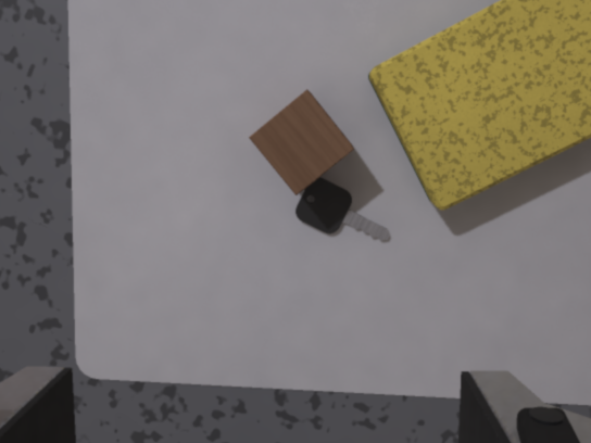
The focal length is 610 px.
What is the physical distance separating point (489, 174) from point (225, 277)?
14.1cm

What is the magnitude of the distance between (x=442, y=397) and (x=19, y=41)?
28.2 centimetres

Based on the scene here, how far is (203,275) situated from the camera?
31.8cm

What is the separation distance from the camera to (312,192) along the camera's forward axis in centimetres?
30.4

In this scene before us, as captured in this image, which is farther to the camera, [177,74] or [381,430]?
[381,430]

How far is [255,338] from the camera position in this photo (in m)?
0.322

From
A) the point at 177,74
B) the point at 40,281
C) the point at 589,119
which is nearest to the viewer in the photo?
the point at 589,119

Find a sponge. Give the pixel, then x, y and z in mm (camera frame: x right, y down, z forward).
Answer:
(518, 81), at (99, -62, 266)

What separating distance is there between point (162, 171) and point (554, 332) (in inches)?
8.51

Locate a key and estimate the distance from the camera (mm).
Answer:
(334,210), 305 mm

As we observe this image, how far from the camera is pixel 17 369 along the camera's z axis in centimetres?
33.6

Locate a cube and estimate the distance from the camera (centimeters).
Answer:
(301, 142), 27.0 centimeters

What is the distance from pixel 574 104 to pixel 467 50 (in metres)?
0.053

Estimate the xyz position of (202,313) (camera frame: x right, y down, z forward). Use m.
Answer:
(-0.048, 0.048, 0.322)

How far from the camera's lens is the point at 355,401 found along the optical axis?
0.326m

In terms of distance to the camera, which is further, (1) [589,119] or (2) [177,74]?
(2) [177,74]

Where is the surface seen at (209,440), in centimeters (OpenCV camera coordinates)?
(-4.7, 11.8, 33.5)

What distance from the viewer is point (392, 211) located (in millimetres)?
306

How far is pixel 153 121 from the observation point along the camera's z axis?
0.306m

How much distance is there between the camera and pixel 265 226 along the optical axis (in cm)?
31.2
